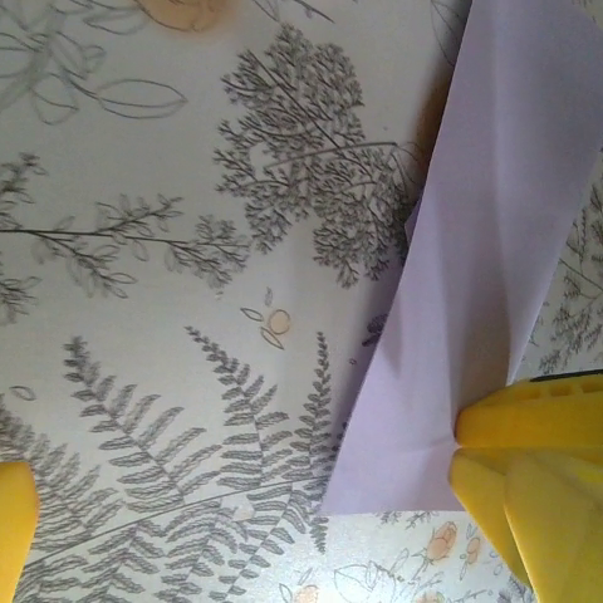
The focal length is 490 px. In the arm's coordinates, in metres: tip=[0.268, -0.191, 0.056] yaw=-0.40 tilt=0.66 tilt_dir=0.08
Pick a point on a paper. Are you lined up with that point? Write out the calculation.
Paper: at (539, 81)
Where the gripper would land if lowered vertically: (177, 412)
Error right in the picture ≈ 0.150 m
Error up in the picture ≈ 0.100 m
Picture right, in the arm's axes = (cos(yaw), sin(yaw)) = (cos(-0.40), sin(-0.40)) = (0.921, -0.389)
Picture up, in the arm's axes = (-sin(yaw), cos(yaw)) = (0.389, 0.921)
Move = error right × picture right + error up × picture up = 0.150 × (0.921, -0.389) + 0.100 × (0.389, 0.921) = (0.177, 0.034) m
New position = tip + move = (0.268, -0.191) + (0.177, 0.034) = (0.445, -0.157) m
Distance to move = √(0.177² + 0.034²) = 0.180 m
Lined up (within 0.02 m)? 0.180 ≥ 0.02, so no
